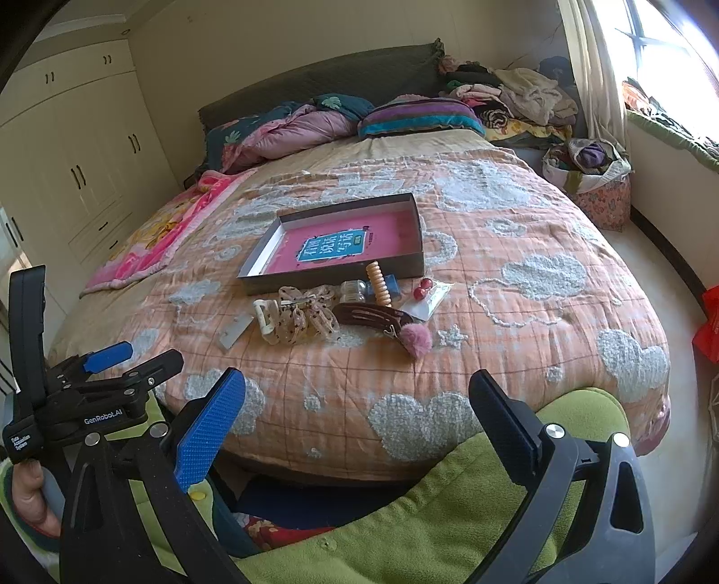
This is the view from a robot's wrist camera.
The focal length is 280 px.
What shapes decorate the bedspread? The bedspread has fluffy white cloud and star shapes on it.
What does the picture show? A bedroom with a large bed holding an open box and a small group of hair accessories, with black grippers in the foreground.
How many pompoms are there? Just one.
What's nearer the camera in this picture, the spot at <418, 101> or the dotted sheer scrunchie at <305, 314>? dotted sheer scrunchie at <305, 314>
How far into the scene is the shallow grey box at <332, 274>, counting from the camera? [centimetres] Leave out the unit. 40.3
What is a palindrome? A palindrome is a word or phrase that reads the same forwards and backwards.
